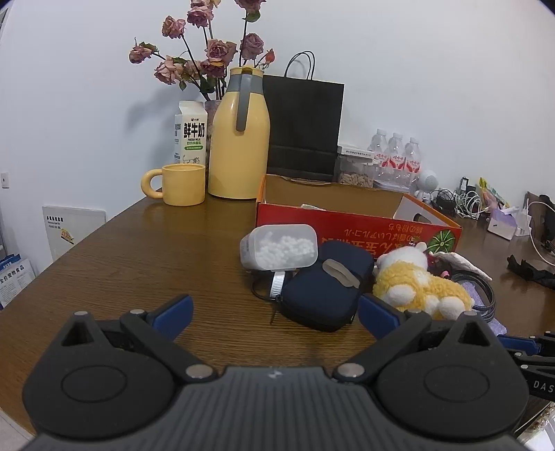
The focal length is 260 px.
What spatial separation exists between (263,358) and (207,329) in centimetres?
5.6

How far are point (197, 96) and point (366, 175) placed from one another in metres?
0.573

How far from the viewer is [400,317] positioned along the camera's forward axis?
98mm

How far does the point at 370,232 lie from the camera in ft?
1.093

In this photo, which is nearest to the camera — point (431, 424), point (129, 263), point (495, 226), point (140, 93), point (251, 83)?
point (431, 424)

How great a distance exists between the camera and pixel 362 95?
71.4 centimetres

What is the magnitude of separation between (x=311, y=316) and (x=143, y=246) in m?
0.253

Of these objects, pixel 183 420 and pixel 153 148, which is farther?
pixel 153 148

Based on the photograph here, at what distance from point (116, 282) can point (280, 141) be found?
1.832ft

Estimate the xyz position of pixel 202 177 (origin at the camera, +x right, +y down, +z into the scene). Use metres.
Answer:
(-0.153, -0.114, 0.518)

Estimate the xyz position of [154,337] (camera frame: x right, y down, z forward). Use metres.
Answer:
(-0.040, 0.035, 0.074)

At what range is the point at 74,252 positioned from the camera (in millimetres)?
286

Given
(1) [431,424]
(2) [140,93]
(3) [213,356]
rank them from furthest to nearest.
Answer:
1. (2) [140,93]
2. (3) [213,356]
3. (1) [431,424]

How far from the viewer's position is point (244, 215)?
19.18 inches

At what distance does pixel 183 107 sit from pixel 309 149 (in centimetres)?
35.5

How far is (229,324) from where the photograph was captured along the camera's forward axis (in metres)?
0.218

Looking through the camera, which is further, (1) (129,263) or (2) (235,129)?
(2) (235,129)

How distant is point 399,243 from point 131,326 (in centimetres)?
34.7

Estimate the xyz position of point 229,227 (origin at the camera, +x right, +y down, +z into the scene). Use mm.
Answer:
(-78, -7, 426)

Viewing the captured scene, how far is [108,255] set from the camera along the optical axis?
0.294 meters

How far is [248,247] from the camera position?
0.250 meters

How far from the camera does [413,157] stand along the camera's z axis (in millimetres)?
749

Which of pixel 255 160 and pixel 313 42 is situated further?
pixel 313 42
